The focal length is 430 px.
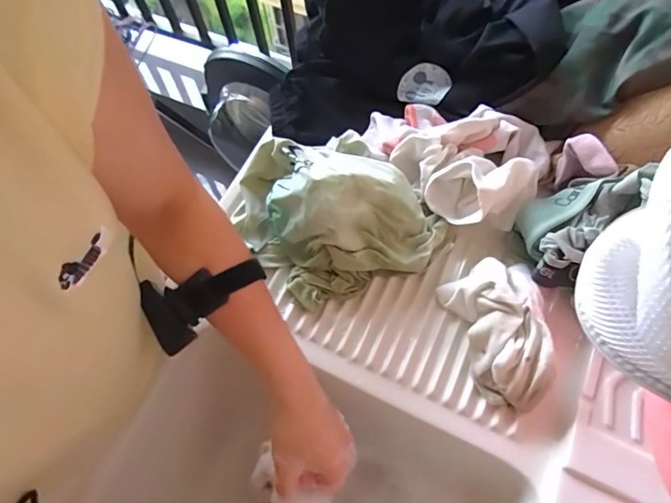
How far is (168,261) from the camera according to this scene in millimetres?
377

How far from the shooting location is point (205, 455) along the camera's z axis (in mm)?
543

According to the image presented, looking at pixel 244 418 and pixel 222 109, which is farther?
pixel 222 109

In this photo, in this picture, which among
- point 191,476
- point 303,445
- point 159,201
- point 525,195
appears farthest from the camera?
point 191,476

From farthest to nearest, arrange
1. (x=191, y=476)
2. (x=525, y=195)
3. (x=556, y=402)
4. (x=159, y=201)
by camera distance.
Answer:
(x=191, y=476) → (x=525, y=195) → (x=556, y=402) → (x=159, y=201)

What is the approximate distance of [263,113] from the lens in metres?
1.24

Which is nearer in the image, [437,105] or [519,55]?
[519,55]

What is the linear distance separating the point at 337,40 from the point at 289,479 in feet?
1.72

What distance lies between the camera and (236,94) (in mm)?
1107

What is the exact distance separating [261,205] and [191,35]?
53.69 inches

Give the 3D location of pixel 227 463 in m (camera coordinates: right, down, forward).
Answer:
(-0.135, 0.265, 0.543)

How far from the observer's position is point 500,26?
0.48m

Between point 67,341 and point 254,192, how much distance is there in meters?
0.28

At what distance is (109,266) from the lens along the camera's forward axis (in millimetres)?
266

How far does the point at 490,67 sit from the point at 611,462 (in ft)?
1.40

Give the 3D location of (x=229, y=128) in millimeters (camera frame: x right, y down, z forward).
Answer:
(-322, -374, 1316)

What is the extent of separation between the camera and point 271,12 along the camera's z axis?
1.48 m

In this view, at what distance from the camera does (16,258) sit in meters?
0.21

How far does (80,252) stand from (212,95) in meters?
1.10

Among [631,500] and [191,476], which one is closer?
[631,500]

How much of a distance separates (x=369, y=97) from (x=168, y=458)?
526 millimetres

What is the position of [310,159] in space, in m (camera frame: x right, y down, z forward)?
(-0.027, -0.102, 0.481)

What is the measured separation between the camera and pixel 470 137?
0.49m
